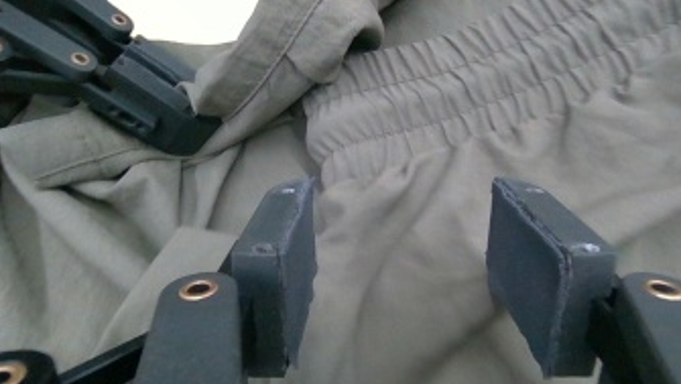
Q: Distance from the spot at pixel (511, 163) to the spot at pixel (358, 147) (millimeters)? Answer in JSON.
A: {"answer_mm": 60}
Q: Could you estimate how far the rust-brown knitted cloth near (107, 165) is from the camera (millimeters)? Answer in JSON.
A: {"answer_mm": null}
Q: Point to the elastic waistband, then give the depth in millimeters. Answer in JSON.
A: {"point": [505, 66], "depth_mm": 183}
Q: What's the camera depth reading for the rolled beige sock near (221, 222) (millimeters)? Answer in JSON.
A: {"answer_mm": null}
